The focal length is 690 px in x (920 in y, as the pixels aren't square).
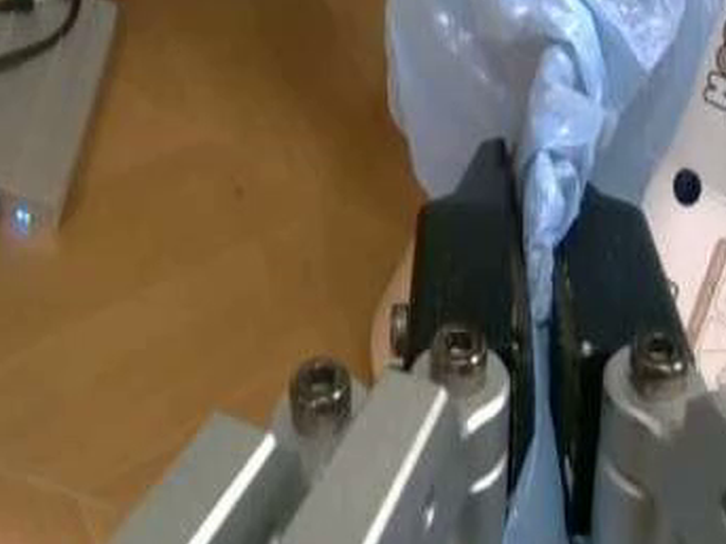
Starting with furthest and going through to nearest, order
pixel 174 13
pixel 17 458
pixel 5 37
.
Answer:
pixel 174 13 → pixel 5 37 → pixel 17 458

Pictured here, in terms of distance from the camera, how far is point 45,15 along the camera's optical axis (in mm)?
957

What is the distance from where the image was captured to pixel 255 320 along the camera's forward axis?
0.967 meters

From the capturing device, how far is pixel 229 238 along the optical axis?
994 millimetres

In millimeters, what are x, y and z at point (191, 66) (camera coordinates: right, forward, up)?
(-253, 1064, 233)

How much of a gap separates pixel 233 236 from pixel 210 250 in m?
0.037

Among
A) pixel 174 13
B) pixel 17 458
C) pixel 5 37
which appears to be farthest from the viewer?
pixel 174 13

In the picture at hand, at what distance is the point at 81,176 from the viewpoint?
37.41 inches

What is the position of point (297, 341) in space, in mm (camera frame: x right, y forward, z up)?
(-84, 975, -70)

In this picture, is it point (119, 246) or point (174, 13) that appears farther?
point (174, 13)

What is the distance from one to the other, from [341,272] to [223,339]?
18.8 cm

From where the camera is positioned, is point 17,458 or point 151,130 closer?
point 17,458

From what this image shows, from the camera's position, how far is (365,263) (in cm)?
105.6

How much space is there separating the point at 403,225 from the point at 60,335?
1.596 ft

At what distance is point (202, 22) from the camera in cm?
109.5

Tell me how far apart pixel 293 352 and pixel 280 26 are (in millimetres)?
428

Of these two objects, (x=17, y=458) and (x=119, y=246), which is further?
(x=119, y=246)

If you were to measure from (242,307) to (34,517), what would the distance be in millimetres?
291

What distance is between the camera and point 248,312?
3.176 feet

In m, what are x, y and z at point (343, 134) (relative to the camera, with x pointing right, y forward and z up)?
(-0.027, 1.120, 0.168)

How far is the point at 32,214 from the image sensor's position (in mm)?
899

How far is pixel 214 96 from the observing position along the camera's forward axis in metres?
1.060

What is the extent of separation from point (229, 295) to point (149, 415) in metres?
0.155
